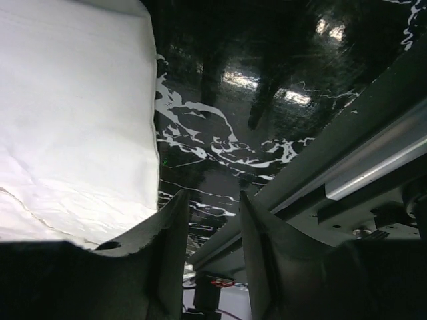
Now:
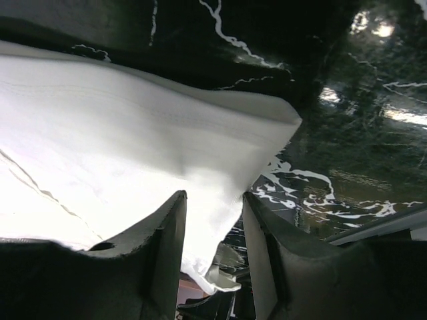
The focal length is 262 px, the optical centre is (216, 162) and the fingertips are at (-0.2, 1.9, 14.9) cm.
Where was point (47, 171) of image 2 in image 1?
out of view
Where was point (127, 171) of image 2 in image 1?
[30, 116]
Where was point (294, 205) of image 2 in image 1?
[205, 154]
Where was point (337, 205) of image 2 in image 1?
[243, 149]
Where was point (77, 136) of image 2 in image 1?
out of view
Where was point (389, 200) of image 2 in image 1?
[285, 138]
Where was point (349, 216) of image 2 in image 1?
[259, 164]
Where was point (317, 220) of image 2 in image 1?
[233, 173]
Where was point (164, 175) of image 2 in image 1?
[70, 118]
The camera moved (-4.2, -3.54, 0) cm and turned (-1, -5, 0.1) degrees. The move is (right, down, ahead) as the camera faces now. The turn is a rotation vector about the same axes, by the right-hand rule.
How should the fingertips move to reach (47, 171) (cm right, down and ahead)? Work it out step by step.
Match in image 1: out of view, so can't triangulate
Depth ≈ 19.5 cm
Right of the camera = (x − centre x) × depth ÷ focal length = (47 − 216) × 19.5 ÷ 262 = -12.6 cm
Down from the camera = (y − centre y) × depth ÷ focal length = (171 − 162) × 19.5 ÷ 262 = 0.7 cm
Offset = (right, down, depth) − fingertips = (-12.6, 0.7, 19.5) − (-0.2, 1.9, 14.9) = (-12.4, -1.2, 4.6) cm
Between the fingers? no
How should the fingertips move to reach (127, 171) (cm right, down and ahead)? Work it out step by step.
Match in image 1: (30, 116)
Lens distortion: small
Corrected for the turn = (30, 116) rotated by (1, 5, -0.1) degrees = (62, 114)
Shift in x = 62 − 127 = -65 px
Pixels from centre = 62 − 216 = -154 px
Depth = (focal length × move right − pixels from centre × move ahead) ÷ shift = (262 × (-4.2) − (-154) × 0) ÷ (-65) = (-1100.4 − 0) ÷ (-65) = -1100.4 ÷ (-65) = 16.9 cm
Right of the camera = (x − centre x) × depth ÷ focal length = (127 − 216) × 16.9 ÷ 262 = -5.7 cm
Down from the camera = (y − centre y) × depth ÷ focal length = (171 − 162) × 16.9 ÷ 262 = 0.6 cm
Offset = (right, down, depth) − fingertips = (-5.7, 0.6, 16.9) − (-0.2, 1.9, 14.9) = (-5.5, -1.3, 2.0) cm
Between the fingers? no
